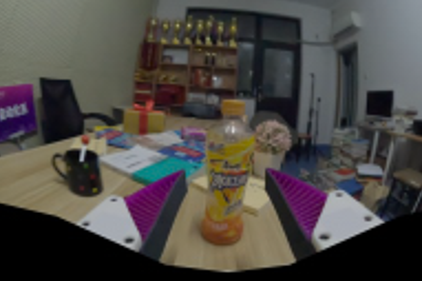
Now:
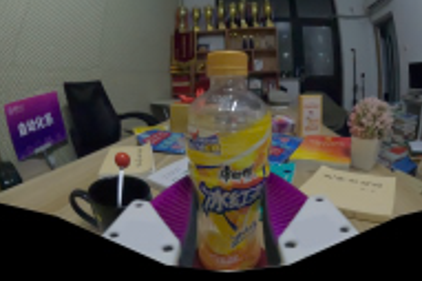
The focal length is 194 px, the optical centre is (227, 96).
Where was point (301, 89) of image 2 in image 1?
[257, 108]
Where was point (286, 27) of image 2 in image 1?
[249, 48]
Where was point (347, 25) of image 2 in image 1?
[310, 51]
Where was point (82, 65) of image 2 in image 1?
[57, 63]
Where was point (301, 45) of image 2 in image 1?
[261, 66]
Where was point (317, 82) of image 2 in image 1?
[272, 103]
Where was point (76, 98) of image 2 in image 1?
[49, 93]
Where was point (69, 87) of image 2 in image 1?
[44, 82]
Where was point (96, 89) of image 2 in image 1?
[66, 87]
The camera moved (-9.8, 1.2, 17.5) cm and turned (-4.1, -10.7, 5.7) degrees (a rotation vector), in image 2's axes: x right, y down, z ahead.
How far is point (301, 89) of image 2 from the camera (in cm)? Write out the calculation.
Same point in image 1: (257, 108)
Lens distortion: small
Without the rotation = (257, 108) rotated by (4.1, 10.7, -5.7) degrees = (296, 89)
Parallax in x = 296 - 301 = -5 px, too small to triangulate
Depth by eye ≈ 341.1 cm
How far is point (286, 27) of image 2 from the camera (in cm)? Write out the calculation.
Same point in image 1: (249, 48)
Lens distortion: too large to triangulate
Depth by eye ≈ 334.6 cm
